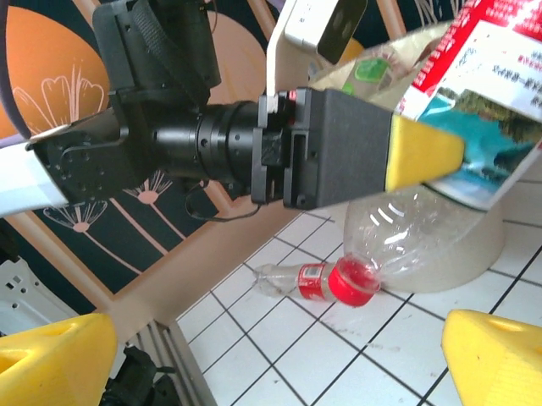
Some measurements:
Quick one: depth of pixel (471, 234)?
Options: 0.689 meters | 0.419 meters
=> 0.419 meters
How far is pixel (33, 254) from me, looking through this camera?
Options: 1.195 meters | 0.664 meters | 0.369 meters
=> 0.664 meters
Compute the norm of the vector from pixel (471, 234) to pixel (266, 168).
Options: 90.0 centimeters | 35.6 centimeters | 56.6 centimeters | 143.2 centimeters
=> 35.6 centimeters
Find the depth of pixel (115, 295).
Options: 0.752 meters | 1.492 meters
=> 0.752 meters
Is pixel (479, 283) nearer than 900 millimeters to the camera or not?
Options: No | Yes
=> Yes
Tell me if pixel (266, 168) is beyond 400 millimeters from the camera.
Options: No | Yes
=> No
